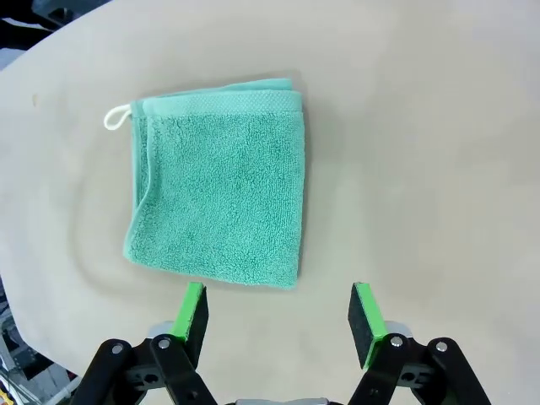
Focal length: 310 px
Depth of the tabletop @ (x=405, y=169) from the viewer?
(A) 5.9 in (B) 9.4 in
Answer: B
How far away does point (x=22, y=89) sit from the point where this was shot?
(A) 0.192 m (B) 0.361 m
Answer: B
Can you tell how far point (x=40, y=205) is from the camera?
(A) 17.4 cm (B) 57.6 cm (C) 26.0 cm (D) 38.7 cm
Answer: D
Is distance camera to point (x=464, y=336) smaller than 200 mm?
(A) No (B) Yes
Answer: A
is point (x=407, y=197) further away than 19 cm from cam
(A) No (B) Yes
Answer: B
